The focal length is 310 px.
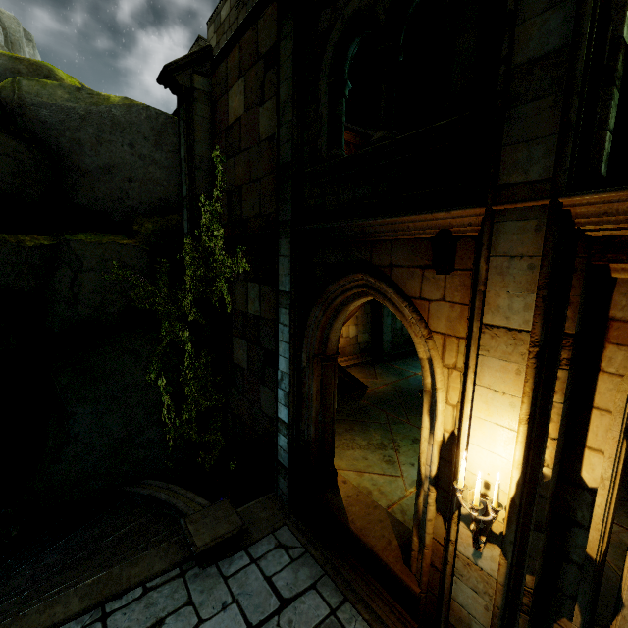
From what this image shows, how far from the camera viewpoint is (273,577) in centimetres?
505

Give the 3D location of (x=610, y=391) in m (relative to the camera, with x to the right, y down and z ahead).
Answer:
(2.57, 0.67, 2.72)

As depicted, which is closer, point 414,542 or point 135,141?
point 414,542

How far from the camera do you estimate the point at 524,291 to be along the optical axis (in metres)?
2.80

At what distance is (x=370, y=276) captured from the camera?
14.2 ft

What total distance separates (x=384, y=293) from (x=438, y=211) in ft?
4.30

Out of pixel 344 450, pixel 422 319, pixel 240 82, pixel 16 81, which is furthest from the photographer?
pixel 16 81

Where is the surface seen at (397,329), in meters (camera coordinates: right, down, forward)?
(4.55, 0.82, 17.03)

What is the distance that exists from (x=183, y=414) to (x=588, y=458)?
8.58 metres

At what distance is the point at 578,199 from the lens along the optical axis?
2447mm

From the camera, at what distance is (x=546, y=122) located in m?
2.58

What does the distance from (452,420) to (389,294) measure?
1.70 metres

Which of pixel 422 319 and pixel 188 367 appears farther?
pixel 188 367

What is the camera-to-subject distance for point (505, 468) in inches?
120

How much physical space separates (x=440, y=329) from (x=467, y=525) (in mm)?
2141

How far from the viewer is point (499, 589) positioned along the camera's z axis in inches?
124

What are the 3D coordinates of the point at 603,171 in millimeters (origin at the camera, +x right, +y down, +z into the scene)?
(2337, -1151, 2531)

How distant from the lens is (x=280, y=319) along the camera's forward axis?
20.0 ft

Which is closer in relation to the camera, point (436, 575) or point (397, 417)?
point (436, 575)

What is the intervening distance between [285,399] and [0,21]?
25.7 metres

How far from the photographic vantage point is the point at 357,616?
4.52 meters

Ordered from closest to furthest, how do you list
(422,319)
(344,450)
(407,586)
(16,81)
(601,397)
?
(601,397), (422,319), (407,586), (344,450), (16,81)

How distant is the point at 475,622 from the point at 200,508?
16.7 feet
